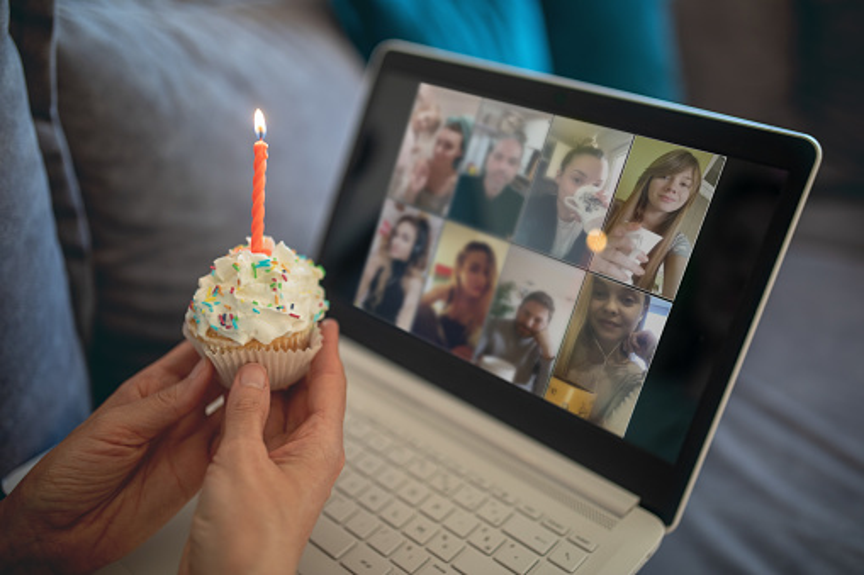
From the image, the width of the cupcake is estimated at 6.7 cm.
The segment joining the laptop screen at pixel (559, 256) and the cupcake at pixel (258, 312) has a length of 15.7 cm.
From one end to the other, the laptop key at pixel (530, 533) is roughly 2.5 cm.
